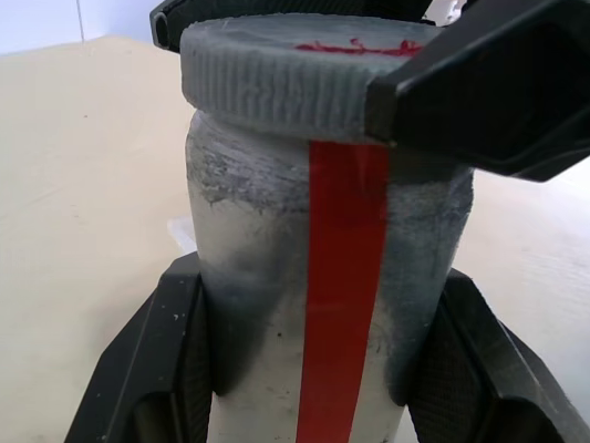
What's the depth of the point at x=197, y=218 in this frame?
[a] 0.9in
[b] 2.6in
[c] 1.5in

[b] 2.6in

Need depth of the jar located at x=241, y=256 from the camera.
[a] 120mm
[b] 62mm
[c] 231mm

[b] 62mm

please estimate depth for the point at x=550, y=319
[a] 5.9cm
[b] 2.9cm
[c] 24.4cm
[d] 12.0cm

[c] 24.4cm

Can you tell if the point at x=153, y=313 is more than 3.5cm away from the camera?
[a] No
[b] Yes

[b] Yes

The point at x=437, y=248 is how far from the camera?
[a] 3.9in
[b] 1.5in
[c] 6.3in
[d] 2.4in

[d] 2.4in

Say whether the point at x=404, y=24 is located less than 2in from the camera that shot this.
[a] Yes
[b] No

[b] No

